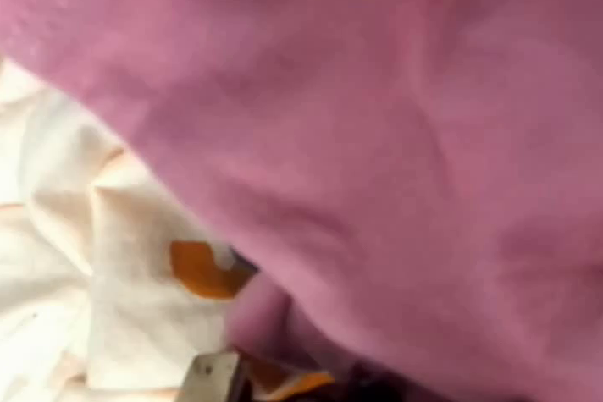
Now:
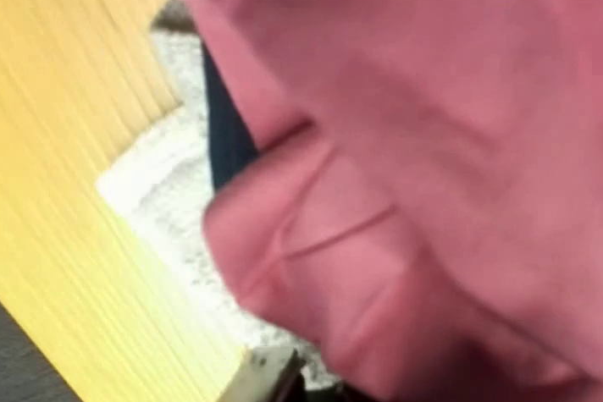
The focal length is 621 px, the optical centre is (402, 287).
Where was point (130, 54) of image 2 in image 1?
out of view
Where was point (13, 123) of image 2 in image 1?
out of view
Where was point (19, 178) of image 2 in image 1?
out of view
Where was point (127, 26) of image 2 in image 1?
out of view
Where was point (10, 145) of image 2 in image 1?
out of view
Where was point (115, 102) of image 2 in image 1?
out of view
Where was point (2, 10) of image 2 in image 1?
out of view
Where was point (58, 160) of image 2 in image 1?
out of view
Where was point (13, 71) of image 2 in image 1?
out of view
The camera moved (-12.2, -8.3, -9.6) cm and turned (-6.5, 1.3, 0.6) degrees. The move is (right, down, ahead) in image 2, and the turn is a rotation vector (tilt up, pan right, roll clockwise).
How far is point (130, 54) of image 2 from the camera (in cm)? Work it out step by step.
Match in image 1: out of view, so can't triangulate
Depth by eye ~ 20.8 cm
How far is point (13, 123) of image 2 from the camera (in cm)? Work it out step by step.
Match in image 1: out of view, so can't triangulate
Depth by eye ~ 22.0 cm
